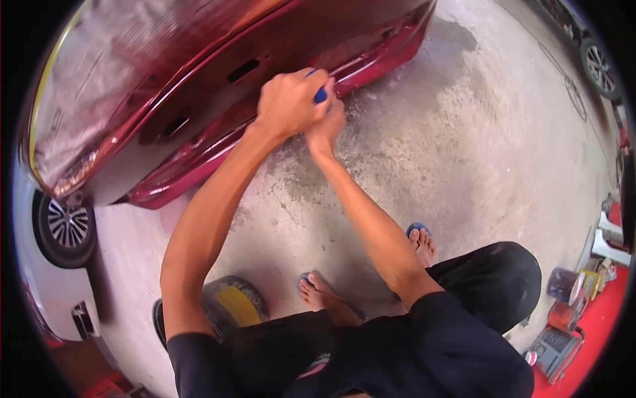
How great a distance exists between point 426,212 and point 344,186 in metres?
0.398

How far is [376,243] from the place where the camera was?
32.8 centimetres

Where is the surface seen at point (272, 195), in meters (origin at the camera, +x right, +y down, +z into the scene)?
(-0.172, -0.026, 0.669)

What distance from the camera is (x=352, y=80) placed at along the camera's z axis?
42.8 cm

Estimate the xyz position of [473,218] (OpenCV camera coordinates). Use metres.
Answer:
(0.536, 0.055, 0.590)

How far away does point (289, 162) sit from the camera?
0.664m

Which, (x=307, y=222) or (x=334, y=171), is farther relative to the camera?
(x=307, y=222)

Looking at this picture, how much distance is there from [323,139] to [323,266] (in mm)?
433

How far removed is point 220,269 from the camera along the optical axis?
697 millimetres

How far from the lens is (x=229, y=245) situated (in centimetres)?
68.9

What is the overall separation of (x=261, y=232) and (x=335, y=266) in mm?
275

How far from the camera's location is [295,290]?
66.5 cm

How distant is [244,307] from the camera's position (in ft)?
1.714

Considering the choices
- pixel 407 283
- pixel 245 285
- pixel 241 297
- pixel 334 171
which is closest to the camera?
pixel 407 283

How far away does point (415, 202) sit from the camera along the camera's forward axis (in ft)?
2.002

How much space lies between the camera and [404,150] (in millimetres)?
615

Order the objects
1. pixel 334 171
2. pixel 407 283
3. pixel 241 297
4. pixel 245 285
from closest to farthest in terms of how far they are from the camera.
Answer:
1. pixel 407 283
2. pixel 334 171
3. pixel 241 297
4. pixel 245 285

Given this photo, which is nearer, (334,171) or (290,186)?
(334,171)

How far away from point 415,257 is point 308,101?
28.6 cm

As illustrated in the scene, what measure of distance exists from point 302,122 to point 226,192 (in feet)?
0.464

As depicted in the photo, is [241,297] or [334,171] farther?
[241,297]

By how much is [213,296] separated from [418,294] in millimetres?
527

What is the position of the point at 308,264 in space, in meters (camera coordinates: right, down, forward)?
(-0.051, 0.202, 0.650)
